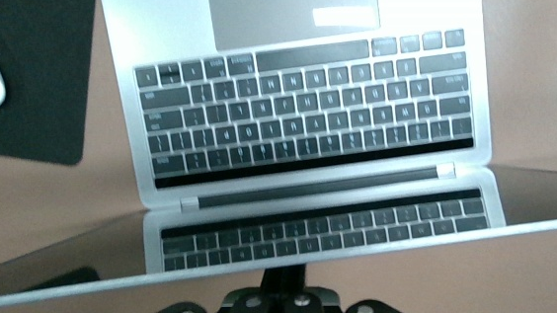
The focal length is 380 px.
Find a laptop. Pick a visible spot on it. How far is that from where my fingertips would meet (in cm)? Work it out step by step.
Where the fingertips would meet: pixel (288, 272), depth ≈ 16.4 cm
Laptop: pixel (301, 71), depth ≈ 31.2 cm
Ahead = object depth − fingertip depth = 31.2 − 16.4 = 14.8 cm
Right of the fingertips ≈ 0.2 cm
Down from the fingertips ≈ -10.8 cm
Distance = √(ahead² + right² + down²) = √(14.8² + 0.2² + (-10.8)²) = 18.3 cm
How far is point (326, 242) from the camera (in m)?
0.272
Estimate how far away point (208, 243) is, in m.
0.273
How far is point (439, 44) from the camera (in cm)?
31.2
